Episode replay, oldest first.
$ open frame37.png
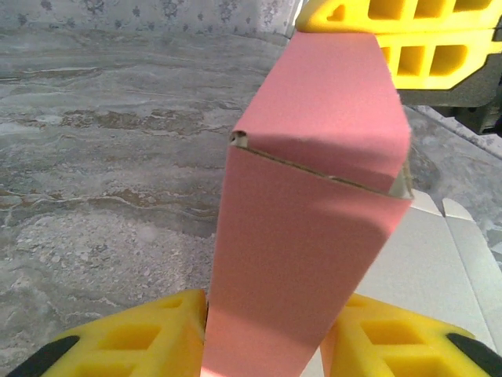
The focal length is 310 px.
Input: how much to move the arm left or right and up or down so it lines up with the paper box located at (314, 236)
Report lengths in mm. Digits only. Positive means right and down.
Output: 9, -41
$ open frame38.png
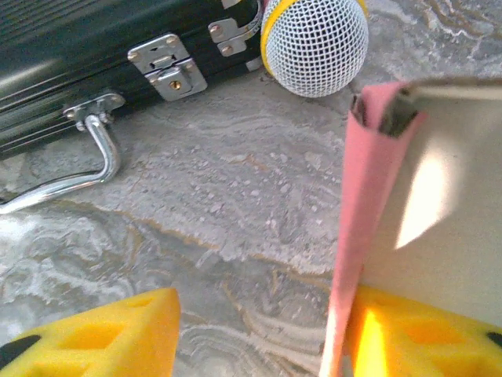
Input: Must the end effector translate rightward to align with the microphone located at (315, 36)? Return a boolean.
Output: true
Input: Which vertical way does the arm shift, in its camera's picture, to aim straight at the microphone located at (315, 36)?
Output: up
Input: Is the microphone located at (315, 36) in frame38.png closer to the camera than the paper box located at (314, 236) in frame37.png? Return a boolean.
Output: false
